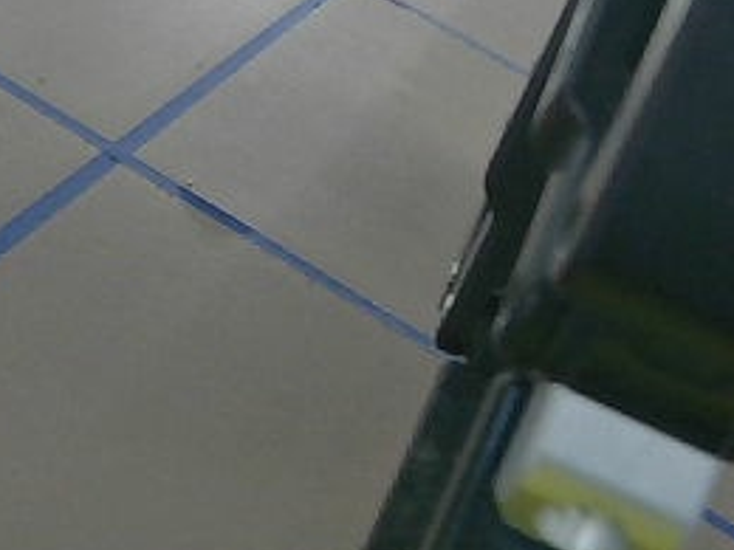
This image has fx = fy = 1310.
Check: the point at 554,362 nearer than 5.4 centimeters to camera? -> no
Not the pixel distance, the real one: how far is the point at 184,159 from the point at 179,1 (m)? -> 0.185 meters
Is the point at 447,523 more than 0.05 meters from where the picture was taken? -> yes
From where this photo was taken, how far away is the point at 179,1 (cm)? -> 80.1 centimeters
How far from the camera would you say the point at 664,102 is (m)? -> 0.100 meters
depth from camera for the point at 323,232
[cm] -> 66.3 centimeters
